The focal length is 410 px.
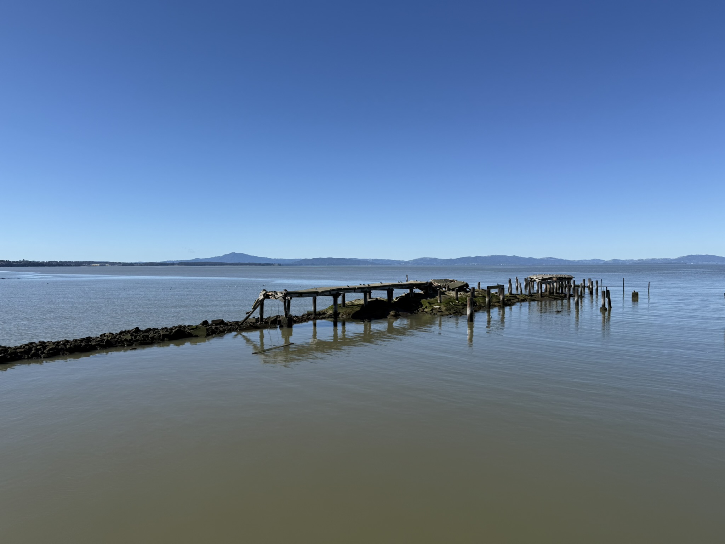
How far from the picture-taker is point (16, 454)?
9.04 m

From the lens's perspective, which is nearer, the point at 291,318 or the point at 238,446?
the point at 238,446

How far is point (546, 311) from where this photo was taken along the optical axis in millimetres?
33812

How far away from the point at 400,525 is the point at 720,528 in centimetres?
489

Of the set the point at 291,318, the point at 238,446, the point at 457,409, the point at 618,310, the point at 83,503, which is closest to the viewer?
the point at 83,503

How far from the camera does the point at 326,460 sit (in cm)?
859

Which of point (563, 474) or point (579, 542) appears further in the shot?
point (563, 474)

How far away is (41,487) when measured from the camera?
7711mm

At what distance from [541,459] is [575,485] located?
3.05ft

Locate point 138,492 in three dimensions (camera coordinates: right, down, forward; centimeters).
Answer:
(-412, 405, 752)

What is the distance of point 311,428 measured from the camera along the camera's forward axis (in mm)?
10180

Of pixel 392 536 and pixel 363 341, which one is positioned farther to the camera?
pixel 363 341

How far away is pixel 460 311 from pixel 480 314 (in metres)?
1.58

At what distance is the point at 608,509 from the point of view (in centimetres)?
678

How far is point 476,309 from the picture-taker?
116 feet

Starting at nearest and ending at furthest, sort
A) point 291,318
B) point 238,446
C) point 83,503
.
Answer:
point 83,503 < point 238,446 < point 291,318

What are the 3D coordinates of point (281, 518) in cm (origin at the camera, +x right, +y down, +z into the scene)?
(-133, 408, 678)

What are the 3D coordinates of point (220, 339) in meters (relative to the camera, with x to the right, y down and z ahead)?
(-8.01, 3.79, 23.12)

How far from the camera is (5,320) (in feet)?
103

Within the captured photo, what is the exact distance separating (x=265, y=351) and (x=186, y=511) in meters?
13.0

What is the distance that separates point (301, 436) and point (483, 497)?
440 centimetres

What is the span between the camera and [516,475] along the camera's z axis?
786cm

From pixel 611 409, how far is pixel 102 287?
79637 millimetres
